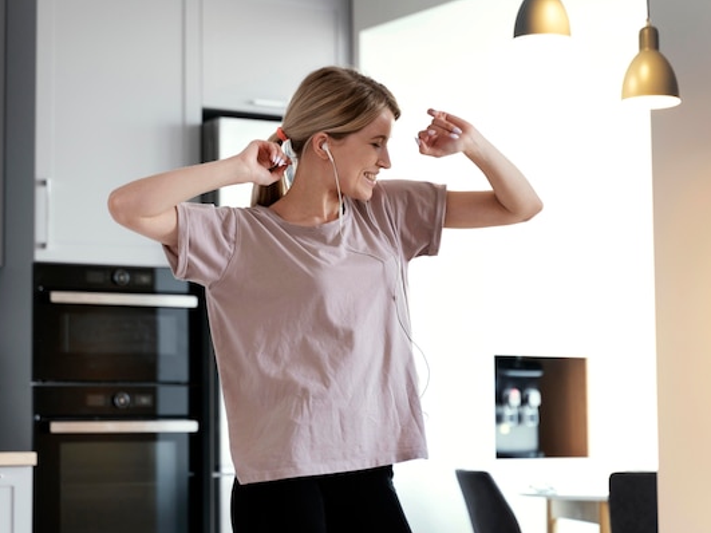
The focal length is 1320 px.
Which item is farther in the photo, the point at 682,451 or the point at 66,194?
the point at 66,194

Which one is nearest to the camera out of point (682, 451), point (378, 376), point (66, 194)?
point (378, 376)

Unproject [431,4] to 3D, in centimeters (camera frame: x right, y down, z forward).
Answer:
(24, -83, 419)

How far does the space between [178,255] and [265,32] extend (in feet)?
8.61

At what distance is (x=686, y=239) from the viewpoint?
7.92 ft

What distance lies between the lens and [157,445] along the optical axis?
13.8ft

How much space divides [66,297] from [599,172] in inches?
89.0

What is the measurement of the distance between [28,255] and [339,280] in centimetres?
231

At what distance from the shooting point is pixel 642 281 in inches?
214

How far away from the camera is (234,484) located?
205 centimetres

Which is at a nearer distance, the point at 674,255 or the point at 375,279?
the point at 375,279

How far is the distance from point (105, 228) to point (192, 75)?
61 centimetres

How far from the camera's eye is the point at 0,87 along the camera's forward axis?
4366mm

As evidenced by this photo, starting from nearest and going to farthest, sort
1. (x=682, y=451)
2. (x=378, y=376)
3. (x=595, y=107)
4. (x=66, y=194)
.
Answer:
(x=378, y=376) < (x=682, y=451) < (x=66, y=194) < (x=595, y=107)

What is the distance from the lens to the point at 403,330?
81.9 inches

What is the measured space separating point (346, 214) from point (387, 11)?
7.93 ft

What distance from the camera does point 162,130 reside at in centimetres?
434

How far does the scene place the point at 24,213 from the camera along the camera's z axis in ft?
13.7

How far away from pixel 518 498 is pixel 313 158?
305cm

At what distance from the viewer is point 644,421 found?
548 cm

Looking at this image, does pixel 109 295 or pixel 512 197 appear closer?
pixel 512 197

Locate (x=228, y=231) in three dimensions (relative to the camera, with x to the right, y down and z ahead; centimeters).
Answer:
(-20, -6, 208)

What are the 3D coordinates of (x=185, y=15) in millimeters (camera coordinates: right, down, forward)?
(-569, -840, 4410)
